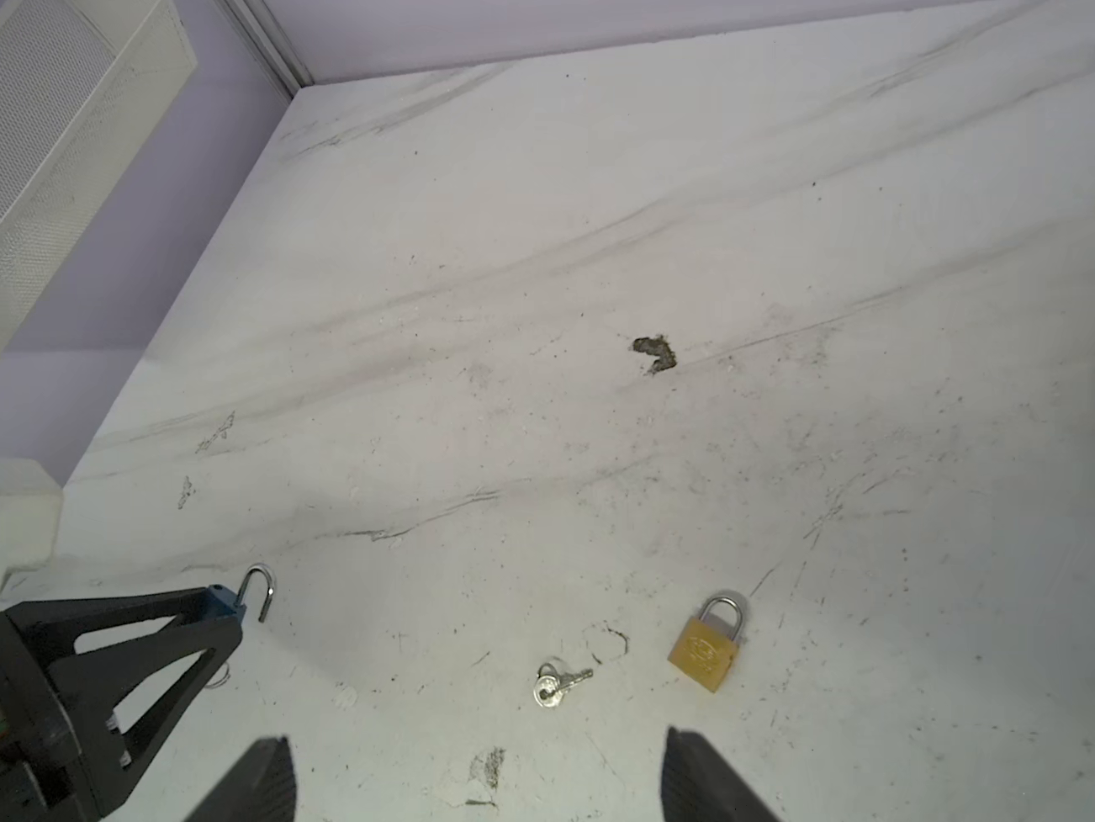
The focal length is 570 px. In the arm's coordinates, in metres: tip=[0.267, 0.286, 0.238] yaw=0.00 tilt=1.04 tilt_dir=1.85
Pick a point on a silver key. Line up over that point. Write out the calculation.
Silver key: at (556, 681)
Spot straight below the gripper: (663, 772)
Offset right in the picture ~ -0.048 m
Offset up in the picture ~ 0.040 m
Picture right, in the arm's axes = (cos(yaw), sin(yaw)) = (cos(0.00), sin(0.00)) = (1.000, 0.000)
Picture up, in the arm's axes = (-sin(yaw), cos(yaw)) = (0.000, 1.000)
Move = offset right * picture right + offset up * picture up = -0.048 * (1.000, 0.000) + 0.040 * (0.000, 1.000) = (-0.048, 0.040) m
Target = tip + move = (0.267, 0.286) + (-0.048, 0.040) = (0.219, 0.326) m
Length of the move = sqrt((-0.048)**2 + 0.040**2) = 0.062 m
Lined up before the move (within 0.02 m)? 0.062 >= 0.02, so no
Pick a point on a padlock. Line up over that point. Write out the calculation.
Padlock: at (701, 654)
Spot straight below the gripper: (663, 772)
Offset right in the picture ~ 0.028 m
Offset up in the picture ~ 0.046 m
Picture right, in the arm's axes = (cos(yaw), sin(yaw)) = (cos(0.00), sin(0.00)) = (1.000, 0.000)
Picture up, in the arm's axes = (-sin(yaw), cos(yaw)) = (0.000, 1.000)
Move = offset right * picture right + offset up * picture up = 0.028 * (1.000, 0.000) + 0.046 * (0.000, 1.000) = (0.028, 0.046) m
Target = tip + move = (0.267, 0.286) + (0.028, 0.046) = (0.295, 0.332) m
Length of the move = sqrt(0.028**2 + 0.046**2) = 0.054 m
Lined up before the move (within 0.02 m)? 0.054 >= 0.02, so no
